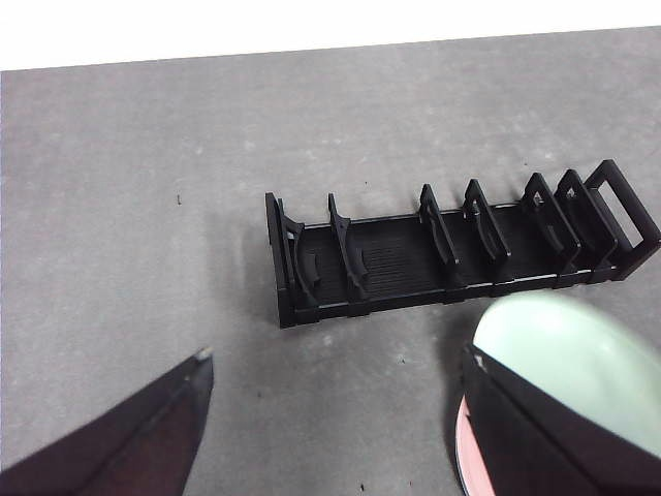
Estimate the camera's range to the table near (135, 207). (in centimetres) 55.8
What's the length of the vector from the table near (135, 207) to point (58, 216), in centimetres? 8.4
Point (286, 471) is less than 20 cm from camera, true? no
